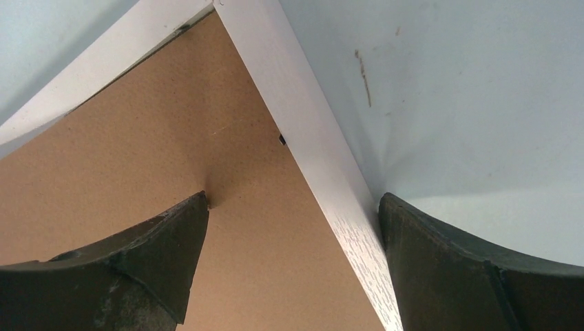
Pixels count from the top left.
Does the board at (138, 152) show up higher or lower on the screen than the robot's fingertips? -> The board at (138, 152) is higher in the photo.
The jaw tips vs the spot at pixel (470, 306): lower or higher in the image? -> In the image, the jaw tips appear higher than the spot at pixel (470, 306).
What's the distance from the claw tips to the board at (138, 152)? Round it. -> It's 9cm.
